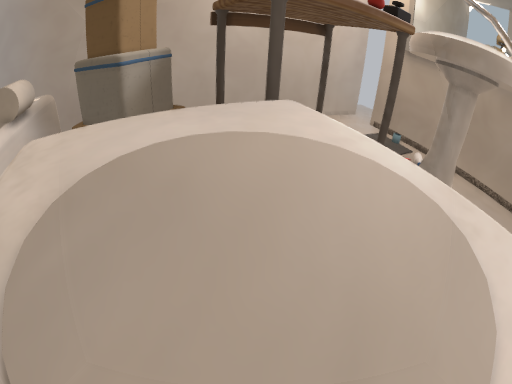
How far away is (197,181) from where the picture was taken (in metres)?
0.186

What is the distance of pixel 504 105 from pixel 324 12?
65.66 inches

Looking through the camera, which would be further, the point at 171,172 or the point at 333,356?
the point at 171,172

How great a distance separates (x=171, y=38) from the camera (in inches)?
59.58

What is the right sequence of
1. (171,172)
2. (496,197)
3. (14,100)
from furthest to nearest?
(496,197)
(14,100)
(171,172)

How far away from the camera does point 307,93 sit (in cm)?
229.4

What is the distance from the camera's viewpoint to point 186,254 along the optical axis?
12.6 centimetres

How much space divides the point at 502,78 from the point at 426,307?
1.153 metres

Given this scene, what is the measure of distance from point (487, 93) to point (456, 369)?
2.183 metres

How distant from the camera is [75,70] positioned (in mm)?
603

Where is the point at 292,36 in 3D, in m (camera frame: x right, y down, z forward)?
(0.320, -1.363, 1.896)

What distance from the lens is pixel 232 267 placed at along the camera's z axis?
0.121 metres

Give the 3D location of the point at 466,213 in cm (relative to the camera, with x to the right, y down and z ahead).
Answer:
(20.9, 2.1, 18.7)

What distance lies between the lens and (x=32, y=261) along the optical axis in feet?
0.342

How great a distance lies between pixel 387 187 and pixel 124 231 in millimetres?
202

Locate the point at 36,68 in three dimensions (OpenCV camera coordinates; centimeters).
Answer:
(-154.1, -86.7, 112.8)

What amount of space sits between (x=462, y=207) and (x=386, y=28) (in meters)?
0.836

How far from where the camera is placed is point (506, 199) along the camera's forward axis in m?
1.244

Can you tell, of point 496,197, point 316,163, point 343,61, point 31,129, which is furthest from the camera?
point 343,61

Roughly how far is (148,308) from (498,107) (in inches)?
88.29

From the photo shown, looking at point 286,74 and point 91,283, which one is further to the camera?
point 286,74

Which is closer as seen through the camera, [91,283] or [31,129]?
[91,283]

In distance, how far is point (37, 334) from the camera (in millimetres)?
71
